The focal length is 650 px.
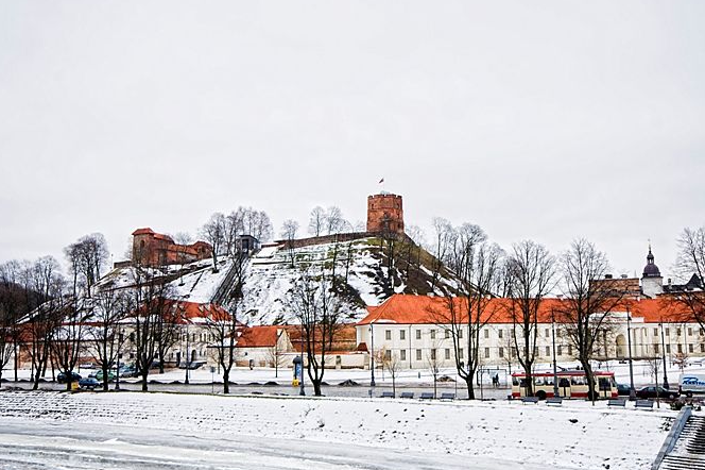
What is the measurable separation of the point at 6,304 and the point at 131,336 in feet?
85.9

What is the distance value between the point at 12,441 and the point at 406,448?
19.2m

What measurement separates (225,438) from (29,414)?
1735 cm

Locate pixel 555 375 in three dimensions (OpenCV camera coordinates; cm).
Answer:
(1309, 908, 4109)

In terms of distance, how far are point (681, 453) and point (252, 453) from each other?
54.3 feet

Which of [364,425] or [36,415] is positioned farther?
[36,415]

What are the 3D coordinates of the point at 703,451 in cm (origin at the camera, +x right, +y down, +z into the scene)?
(1230, 758, 2217)

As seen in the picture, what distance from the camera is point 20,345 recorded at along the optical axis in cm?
6569

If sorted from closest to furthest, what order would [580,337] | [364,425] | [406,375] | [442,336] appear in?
[364,425]
[580,337]
[406,375]
[442,336]

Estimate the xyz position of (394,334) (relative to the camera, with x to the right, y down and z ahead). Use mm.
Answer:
(5023, 11894, 76783)

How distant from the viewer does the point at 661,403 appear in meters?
33.4

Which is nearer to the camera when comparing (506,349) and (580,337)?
(580,337)

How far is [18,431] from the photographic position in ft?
115

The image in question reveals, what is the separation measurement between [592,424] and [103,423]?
27059 mm

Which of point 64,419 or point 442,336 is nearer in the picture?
point 64,419

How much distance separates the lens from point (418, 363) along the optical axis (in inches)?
2994

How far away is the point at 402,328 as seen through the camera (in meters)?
77.2

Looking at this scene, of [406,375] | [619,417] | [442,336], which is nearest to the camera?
[619,417]

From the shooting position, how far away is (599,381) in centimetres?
4068

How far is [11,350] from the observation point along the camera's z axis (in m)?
65.6

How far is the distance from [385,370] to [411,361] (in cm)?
636

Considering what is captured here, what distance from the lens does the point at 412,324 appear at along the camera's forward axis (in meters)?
77.4

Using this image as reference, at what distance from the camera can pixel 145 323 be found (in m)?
49.5
